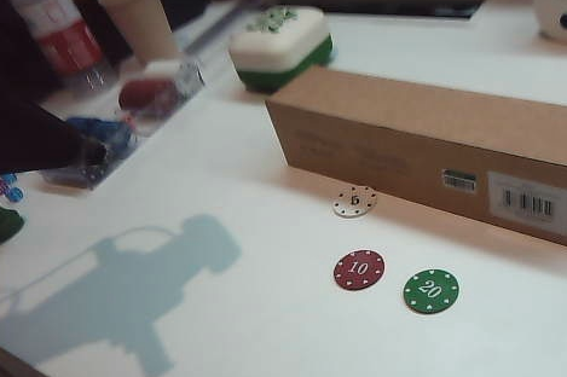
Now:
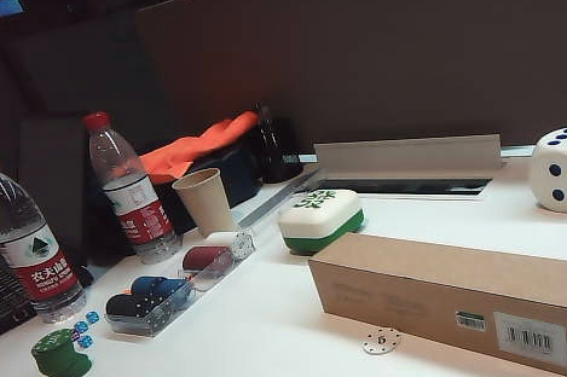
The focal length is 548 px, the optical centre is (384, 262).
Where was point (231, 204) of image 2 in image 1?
[173, 26]
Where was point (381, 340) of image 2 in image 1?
[354, 200]
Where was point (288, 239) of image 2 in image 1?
[242, 73]
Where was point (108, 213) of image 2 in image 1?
[23, 35]
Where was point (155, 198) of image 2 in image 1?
[78, 17]
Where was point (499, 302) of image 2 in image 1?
[496, 160]
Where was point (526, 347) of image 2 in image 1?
[523, 213]
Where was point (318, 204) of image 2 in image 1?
[276, 29]
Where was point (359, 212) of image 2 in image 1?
[327, 38]
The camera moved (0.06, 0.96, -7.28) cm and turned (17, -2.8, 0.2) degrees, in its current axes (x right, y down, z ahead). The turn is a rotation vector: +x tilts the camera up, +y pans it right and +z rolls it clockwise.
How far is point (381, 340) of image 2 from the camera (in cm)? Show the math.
Match in image 1: (354, 200)
Lens distortion: small
With the camera's turn undone = (354, 200) rotated by (-17, 2.8, -0.2) degrees = (381, 364)
Disparity in y = 364 − 340 = 24 px
Pixels from centre = 364 − 262 = 102 px
Depth = (focal length × move down − pixels from centre × move ahead) ÷ disparity = (548 × 0.96 − 102 × (-7.28)) ÷ 24 = (526.08 − (-742.56)) ÷ 24 = 1268.64 ÷ 24 = 52.9 cm
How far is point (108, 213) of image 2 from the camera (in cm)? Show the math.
Match in image 1: (23, 35)
Lens distortion: small
With the camera's turn undone = (23, 35) rotated by (-17, 2.8, -0.2) degrees = (83, 214)
Disparity in x = 83 − 108 = -25 px
Pixels from centre = 83 − 384 = -301 px
Depth = (focal length × move right − pixels from centre × move ahead) ÷ disparity = (548 × 0.06 − (-301) × (-7.28)) ÷ (-25) = (32.88 − 2191.28) ÷ (-25) = -2158.4 ÷ (-25) = 86.3 cm
